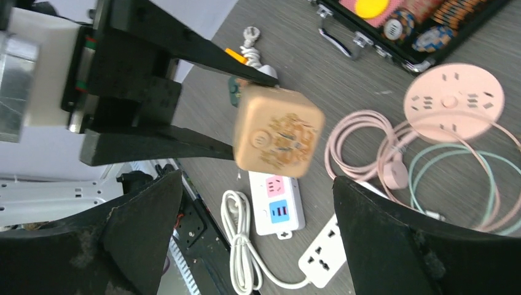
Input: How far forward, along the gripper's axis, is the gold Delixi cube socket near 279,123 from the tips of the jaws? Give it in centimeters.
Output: Approximately 4.8 cm.
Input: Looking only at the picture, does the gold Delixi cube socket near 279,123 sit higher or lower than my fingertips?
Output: Higher.
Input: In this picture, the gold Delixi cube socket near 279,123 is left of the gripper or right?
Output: Right.
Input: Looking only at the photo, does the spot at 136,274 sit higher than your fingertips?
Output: No.
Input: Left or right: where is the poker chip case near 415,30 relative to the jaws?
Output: Right.
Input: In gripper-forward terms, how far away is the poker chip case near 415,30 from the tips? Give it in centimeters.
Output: Approximately 27.9 cm.
